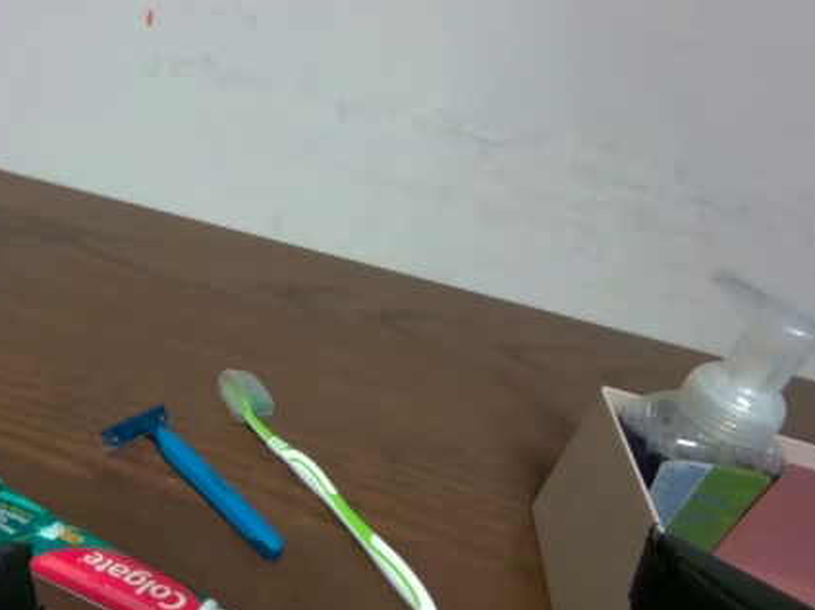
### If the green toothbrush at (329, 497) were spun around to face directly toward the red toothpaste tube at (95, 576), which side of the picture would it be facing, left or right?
left

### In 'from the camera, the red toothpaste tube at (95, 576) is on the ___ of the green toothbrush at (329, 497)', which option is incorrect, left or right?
right

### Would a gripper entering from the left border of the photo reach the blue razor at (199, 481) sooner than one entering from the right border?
yes

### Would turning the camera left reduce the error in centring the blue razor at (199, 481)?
yes

